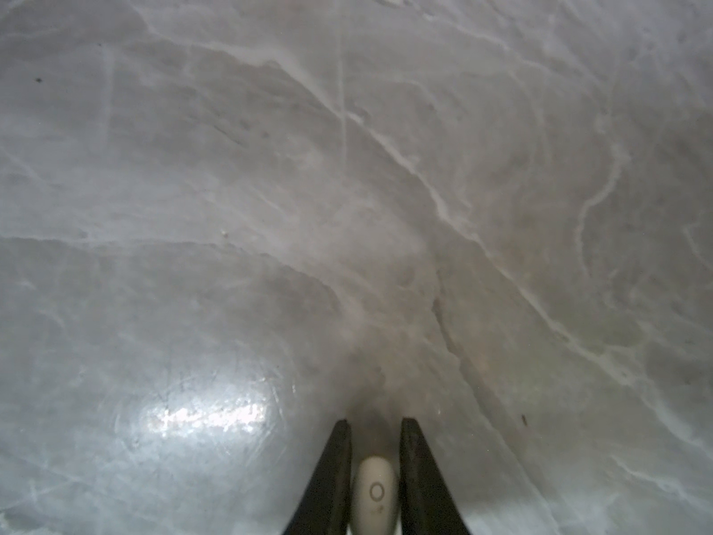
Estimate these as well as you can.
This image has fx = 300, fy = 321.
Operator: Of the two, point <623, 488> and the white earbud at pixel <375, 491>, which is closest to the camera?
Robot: the white earbud at pixel <375, 491>
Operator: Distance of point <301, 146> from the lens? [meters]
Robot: 0.092 meters
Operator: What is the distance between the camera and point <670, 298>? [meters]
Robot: 0.098 meters
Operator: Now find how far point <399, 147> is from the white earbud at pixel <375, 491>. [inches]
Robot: 3.6 inches
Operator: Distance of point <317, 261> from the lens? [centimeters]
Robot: 9.5 centimeters
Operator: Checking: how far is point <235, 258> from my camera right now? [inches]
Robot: 3.7 inches
